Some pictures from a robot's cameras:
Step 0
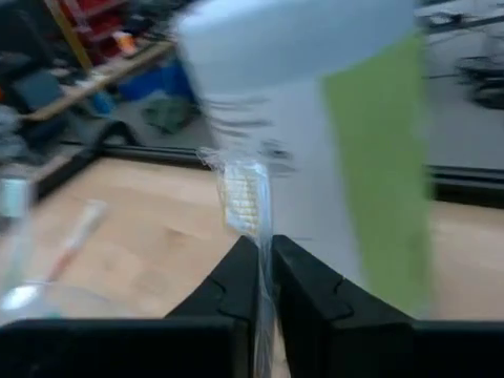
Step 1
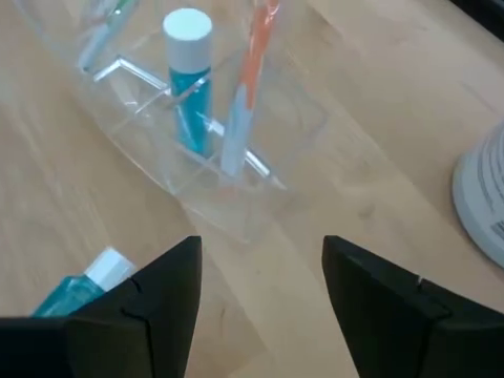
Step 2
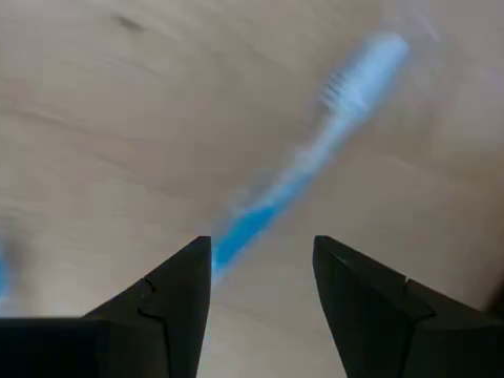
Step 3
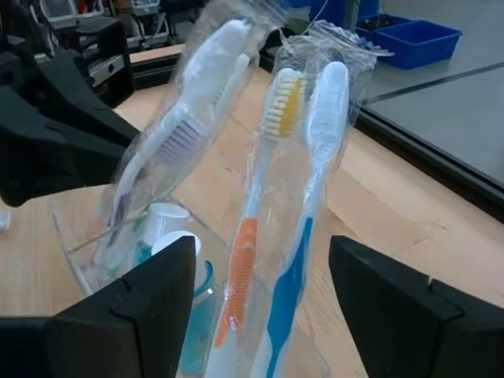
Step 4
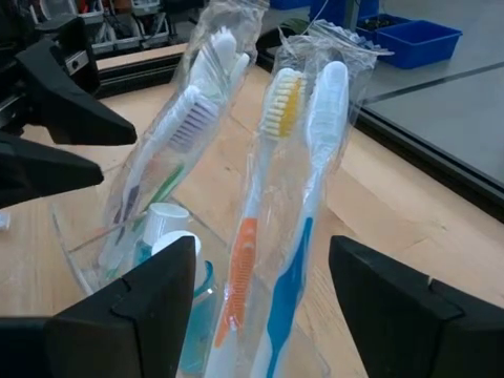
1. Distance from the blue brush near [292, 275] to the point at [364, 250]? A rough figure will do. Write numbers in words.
two inches
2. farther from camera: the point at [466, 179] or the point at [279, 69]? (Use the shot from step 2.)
the point at [466, 179]
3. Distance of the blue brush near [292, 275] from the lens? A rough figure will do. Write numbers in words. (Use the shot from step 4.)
five inches
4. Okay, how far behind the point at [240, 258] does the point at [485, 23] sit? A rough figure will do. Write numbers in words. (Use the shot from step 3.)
one hundred thirty-two inches
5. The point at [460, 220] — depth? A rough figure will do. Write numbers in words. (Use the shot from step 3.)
twelve inches
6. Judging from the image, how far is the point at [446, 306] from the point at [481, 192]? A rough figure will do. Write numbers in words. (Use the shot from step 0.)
four inches
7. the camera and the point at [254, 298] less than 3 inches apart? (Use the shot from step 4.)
no
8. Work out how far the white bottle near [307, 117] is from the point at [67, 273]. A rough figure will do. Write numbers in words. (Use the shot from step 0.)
fifteen inches
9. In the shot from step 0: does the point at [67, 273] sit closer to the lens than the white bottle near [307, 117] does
no
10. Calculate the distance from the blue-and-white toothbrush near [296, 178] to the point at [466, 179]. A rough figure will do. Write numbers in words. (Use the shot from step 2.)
three inches
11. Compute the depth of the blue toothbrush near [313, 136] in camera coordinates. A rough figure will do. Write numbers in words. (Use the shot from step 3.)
five inches
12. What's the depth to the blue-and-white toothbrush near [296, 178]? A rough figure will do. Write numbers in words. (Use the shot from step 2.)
six inches
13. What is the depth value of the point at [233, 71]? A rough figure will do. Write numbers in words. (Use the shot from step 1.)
ten inches
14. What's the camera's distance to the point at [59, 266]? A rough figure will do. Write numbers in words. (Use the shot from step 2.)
six inches
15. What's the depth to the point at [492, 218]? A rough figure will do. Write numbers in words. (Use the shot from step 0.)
eleven inches
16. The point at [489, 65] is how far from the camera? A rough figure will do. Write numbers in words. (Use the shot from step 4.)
one hundred eight inches
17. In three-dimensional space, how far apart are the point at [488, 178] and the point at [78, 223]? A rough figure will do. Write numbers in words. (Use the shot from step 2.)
seven inches
